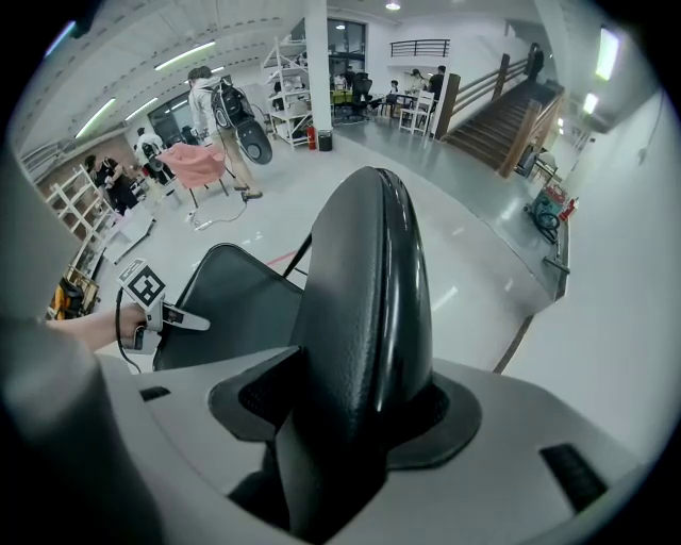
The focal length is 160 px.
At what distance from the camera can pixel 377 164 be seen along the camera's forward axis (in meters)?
1.736

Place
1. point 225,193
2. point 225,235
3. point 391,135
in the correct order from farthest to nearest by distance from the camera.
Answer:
point 391,135
point 225,193
point 225,235

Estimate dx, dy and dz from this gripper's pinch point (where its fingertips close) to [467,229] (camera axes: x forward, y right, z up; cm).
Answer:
(102.8, 104.5, 40.6)

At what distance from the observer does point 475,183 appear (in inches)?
53.15

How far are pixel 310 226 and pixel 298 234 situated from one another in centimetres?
13.3

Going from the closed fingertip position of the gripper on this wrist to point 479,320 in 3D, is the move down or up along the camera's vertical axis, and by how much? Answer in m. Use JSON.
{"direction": "down", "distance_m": 0.285}

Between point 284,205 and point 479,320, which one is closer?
point 479,320

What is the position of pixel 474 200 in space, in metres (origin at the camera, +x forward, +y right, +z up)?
(1.151, 1.174, 0.639)

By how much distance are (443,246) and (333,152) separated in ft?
7.658

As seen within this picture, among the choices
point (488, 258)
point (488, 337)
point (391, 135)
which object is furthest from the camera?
point (391, 135)

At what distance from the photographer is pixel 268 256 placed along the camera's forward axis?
1179 millimetres

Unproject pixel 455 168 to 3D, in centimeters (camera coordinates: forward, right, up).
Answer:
(152.3, 135.8, 124.6)

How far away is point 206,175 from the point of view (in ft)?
4.741

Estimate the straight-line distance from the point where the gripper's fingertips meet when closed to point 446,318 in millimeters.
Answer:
1073

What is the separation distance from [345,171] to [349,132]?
107.4cm

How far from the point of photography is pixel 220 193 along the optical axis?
1796 millimetres

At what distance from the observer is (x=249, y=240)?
1.278m

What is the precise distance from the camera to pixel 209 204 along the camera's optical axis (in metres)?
1.661

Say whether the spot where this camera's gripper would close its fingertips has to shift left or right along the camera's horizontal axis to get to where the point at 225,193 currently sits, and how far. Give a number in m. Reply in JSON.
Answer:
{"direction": "left", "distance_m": 1.615}

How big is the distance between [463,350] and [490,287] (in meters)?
0.583

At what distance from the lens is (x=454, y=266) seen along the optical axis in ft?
3.652

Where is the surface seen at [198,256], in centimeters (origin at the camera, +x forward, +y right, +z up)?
(120.4, -135.9, 14.5)

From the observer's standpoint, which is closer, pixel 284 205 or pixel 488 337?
pixel 488 337

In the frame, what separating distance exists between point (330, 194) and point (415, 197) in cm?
88.7

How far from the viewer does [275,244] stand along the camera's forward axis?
1242 mm

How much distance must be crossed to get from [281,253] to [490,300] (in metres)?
1.629

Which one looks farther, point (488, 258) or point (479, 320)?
point (488, 258)
